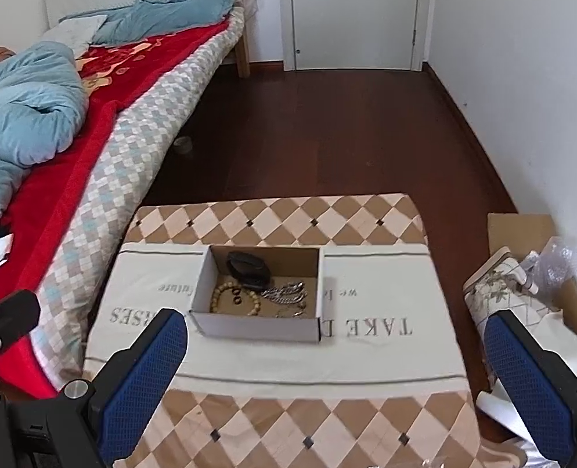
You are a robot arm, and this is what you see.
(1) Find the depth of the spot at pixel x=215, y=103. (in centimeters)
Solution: 202.3 centimeters
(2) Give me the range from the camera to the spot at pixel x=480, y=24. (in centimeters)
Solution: 123.5 centimeters
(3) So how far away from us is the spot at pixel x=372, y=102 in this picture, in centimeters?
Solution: 189.7 centimeters
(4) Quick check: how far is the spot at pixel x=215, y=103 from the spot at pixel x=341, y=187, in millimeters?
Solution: 1073 millimeters
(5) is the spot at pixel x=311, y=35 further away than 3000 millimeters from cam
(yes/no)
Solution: No
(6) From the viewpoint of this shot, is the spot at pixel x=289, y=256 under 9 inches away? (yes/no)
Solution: No
